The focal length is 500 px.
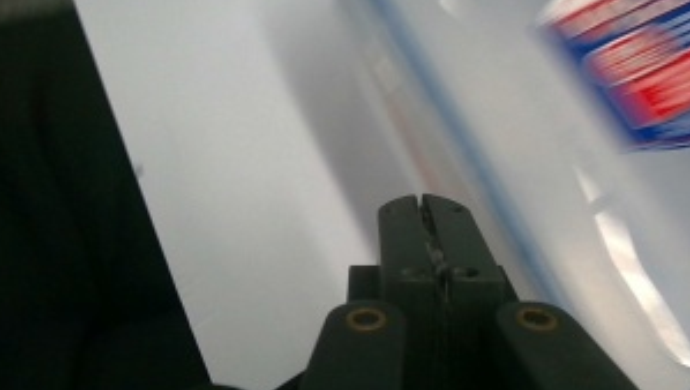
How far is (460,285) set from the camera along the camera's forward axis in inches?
3.03

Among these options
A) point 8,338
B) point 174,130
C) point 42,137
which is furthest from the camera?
point 42,137

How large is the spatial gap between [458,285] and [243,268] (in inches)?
5.02

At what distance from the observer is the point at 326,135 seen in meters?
0.21

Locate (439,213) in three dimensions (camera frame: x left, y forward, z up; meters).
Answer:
(-0.021, 0.107, -0.004)

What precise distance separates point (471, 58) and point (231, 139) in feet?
0.35

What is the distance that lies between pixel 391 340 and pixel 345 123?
0.15 metres

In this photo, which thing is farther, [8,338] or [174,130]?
[8,338]

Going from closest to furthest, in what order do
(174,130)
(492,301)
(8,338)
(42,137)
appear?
(492,301)
(174,130)
(8,338)
(42,137)

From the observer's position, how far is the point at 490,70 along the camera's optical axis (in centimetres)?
21.0

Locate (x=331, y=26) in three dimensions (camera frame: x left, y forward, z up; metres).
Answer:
(0.006, 0.224, 0.074)

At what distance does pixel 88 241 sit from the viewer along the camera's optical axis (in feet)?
0.96

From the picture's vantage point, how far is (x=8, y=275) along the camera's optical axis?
0.28m

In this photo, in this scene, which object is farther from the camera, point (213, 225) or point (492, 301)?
point (213, 225)

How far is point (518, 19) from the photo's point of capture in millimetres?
218

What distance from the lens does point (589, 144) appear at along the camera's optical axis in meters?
0.20

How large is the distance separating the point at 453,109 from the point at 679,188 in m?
0.09

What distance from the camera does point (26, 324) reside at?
0.27 meters

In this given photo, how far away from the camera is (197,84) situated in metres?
0.22

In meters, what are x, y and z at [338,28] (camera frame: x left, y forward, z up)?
(0.003, 0.223, 0.073)

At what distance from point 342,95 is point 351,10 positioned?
43 millimetres

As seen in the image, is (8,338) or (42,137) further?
(42,137)

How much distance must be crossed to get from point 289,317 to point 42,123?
0.717 ft
